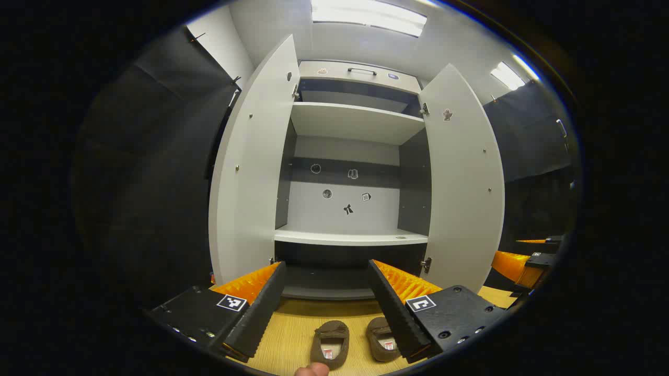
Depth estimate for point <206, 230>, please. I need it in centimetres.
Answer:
68.4 cm
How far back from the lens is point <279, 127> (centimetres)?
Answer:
42.5 cm
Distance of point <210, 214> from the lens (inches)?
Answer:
6.7 in
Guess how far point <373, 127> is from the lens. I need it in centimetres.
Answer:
62.7 cm
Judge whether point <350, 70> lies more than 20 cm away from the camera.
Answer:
yes
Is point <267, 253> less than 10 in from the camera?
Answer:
no
